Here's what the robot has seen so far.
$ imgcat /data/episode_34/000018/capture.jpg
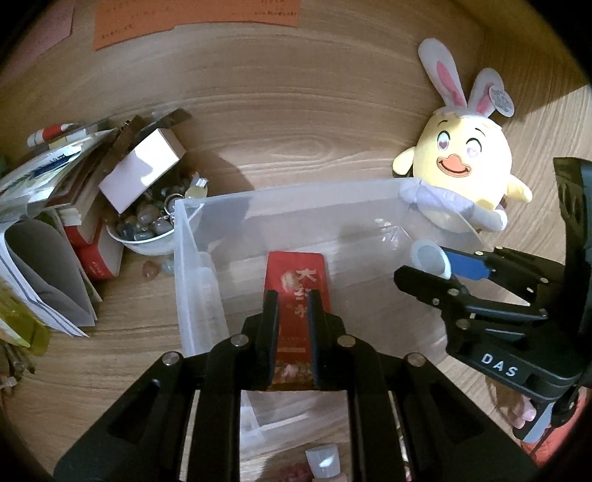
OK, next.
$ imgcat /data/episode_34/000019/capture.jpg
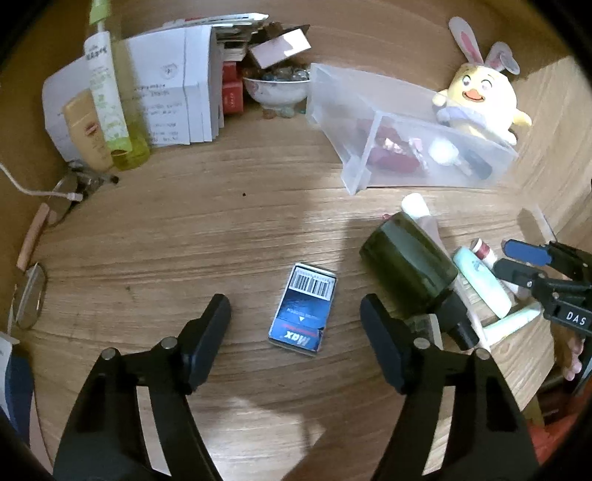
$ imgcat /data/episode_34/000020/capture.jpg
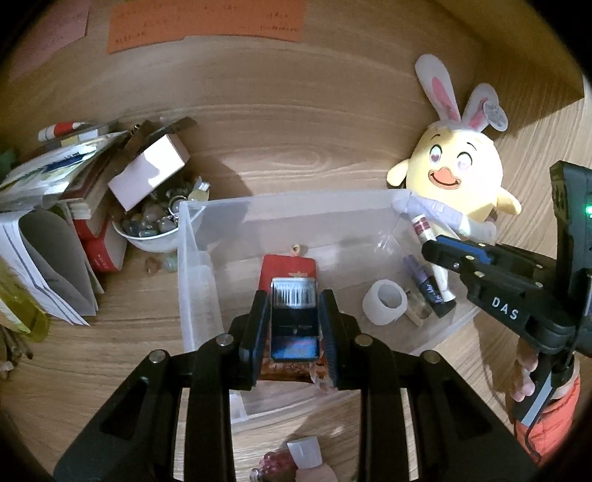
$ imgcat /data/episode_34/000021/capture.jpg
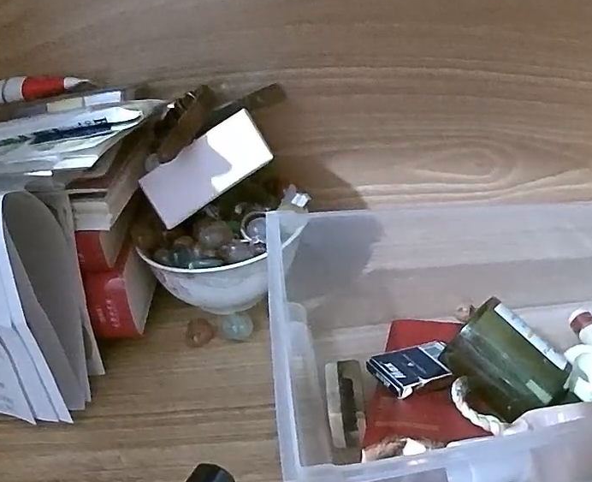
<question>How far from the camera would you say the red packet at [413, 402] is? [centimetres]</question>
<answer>Approximately 22.2 cm</answer>
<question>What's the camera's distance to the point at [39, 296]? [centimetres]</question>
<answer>Approximately 23.6 cm</answer>
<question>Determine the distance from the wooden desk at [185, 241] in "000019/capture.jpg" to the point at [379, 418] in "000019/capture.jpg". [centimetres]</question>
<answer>Approximately 16.8 cm</answer>
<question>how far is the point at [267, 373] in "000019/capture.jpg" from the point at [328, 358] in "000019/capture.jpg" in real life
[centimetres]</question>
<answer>Approximately 3.4 cm</answer>
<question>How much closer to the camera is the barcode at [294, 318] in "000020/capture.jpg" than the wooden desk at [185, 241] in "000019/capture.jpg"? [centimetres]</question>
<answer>3.4 cm</answer>
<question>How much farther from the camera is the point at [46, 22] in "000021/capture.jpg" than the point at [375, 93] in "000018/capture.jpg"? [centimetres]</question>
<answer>7.6 cm</answer>
